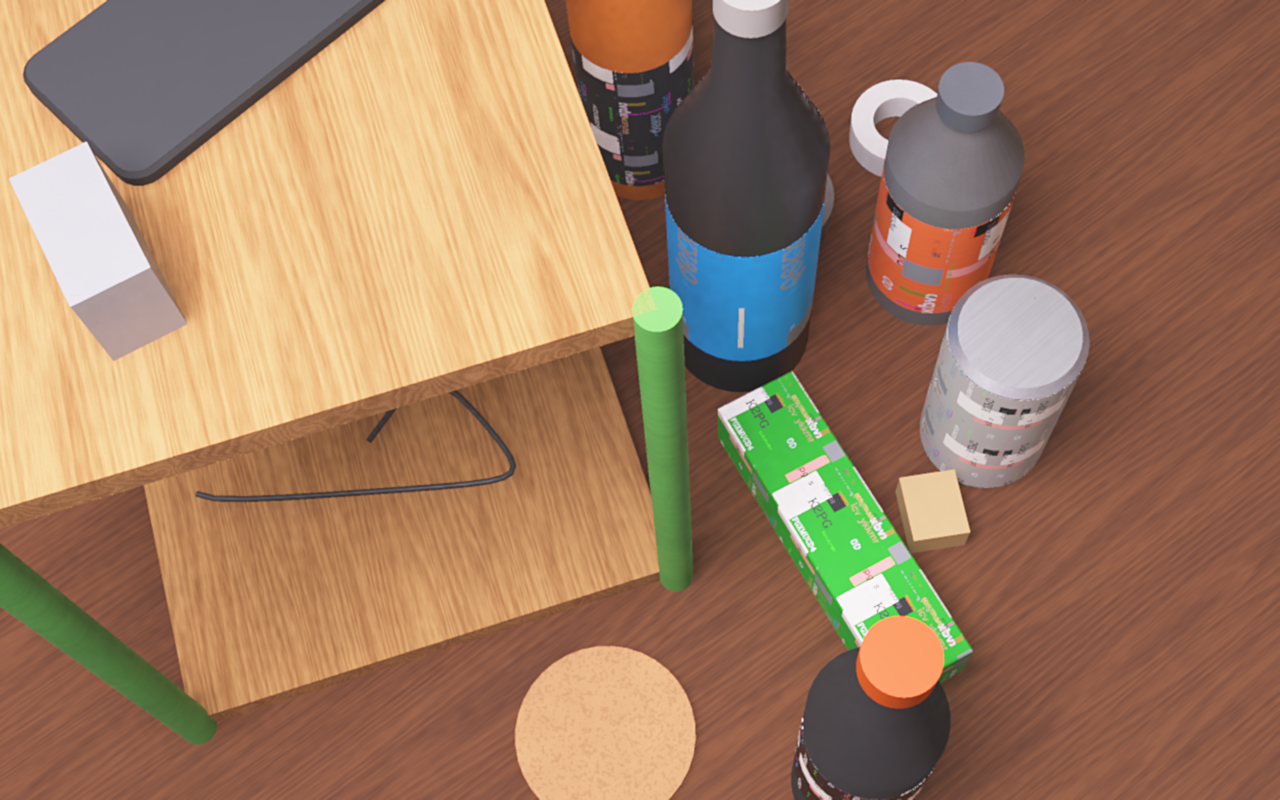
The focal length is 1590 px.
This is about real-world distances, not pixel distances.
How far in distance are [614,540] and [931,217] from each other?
0.230 m

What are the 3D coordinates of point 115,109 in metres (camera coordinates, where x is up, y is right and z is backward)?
(0.109, -0.196, -0.594)

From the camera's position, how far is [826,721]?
2.098ft

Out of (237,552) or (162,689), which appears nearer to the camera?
(162,689)

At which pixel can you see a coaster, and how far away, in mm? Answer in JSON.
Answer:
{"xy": [605, 728], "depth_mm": 795}

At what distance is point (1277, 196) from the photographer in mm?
909

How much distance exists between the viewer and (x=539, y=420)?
2.804ft

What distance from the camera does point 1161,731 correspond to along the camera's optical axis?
0.787m

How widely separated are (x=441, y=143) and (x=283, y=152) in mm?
59

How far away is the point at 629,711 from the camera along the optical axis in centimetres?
79.8

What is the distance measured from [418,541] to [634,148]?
0.246 metres

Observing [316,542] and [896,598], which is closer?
[896,598]

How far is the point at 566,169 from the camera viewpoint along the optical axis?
0.584m

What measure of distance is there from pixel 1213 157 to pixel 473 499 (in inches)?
18.53

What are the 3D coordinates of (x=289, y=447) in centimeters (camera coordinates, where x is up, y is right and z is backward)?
(-2.6, -18.9, -85.5)

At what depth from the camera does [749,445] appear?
0.817 m

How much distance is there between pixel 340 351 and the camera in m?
0.557

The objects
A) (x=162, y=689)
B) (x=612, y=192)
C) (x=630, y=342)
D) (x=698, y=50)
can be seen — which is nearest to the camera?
(x=612, y=192)
